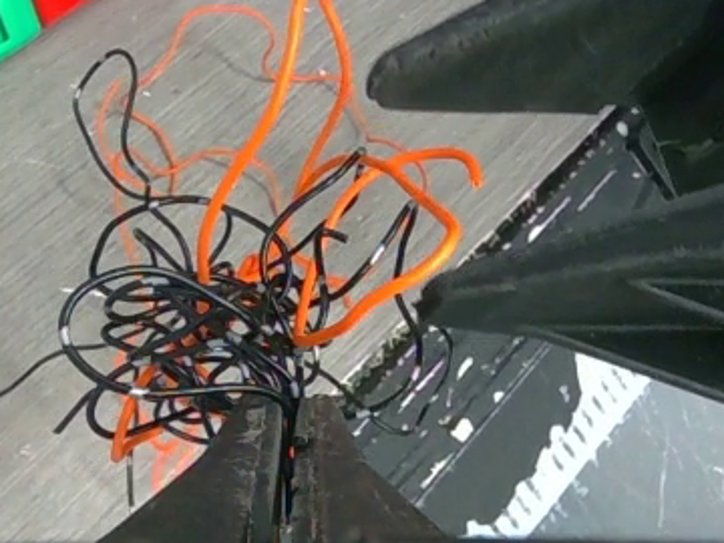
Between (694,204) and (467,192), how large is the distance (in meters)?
0.34

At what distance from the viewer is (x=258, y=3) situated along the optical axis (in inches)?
17.42

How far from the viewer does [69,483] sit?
1.237 feet

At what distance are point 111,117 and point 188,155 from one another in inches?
1.58

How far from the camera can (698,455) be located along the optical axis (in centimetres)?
55.2

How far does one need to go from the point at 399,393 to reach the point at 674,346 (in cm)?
27.8

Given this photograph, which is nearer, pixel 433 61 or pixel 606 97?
pixel 433 61

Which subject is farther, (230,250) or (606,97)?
(230,250)

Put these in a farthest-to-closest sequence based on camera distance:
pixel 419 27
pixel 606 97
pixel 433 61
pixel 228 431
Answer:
pixel 419 27 > pixel 606 97 > pixel 433 61 > pixel 228 431

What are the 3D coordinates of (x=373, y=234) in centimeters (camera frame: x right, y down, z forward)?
(0.5, -1.9, 46.1)

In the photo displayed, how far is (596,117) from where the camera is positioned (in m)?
0.54

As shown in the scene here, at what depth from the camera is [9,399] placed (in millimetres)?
369

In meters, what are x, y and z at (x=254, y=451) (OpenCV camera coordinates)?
(-0.014, 0.023, 0.108)

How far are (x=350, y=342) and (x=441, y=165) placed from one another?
113 mm

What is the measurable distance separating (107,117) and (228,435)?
0.32 meters

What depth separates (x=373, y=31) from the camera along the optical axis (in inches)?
18.60

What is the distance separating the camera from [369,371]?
453mm

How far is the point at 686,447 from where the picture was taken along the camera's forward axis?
54.8cm

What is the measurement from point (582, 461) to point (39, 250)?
0.32 m

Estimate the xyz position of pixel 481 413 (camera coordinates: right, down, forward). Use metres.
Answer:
(0.065, 0.078, 0.481)

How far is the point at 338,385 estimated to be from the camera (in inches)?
17.41

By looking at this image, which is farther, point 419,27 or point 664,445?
point 664,445

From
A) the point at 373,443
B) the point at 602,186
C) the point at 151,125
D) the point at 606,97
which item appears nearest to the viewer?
the point at 606,97
